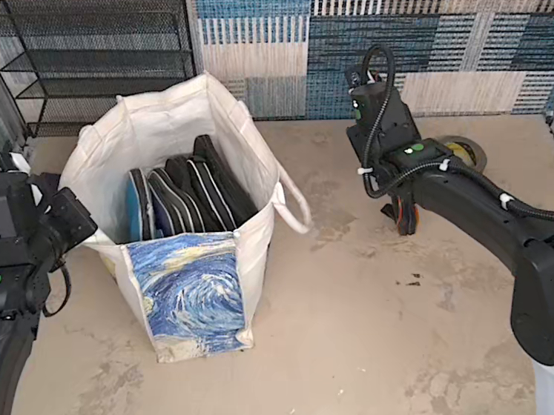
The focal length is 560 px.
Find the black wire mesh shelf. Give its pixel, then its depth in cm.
(67, 41), 110.2 cm
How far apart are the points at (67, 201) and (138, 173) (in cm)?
27.6
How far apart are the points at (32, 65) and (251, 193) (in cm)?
52.6
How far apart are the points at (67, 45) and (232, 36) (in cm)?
32.7
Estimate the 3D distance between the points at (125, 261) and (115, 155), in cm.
25.1
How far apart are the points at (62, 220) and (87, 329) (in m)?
0.33
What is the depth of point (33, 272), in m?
0.56
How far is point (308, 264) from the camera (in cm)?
102.8
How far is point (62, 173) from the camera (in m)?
0.79
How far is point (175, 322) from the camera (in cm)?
82.5
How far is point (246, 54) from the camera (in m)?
1.14
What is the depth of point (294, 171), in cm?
114.3
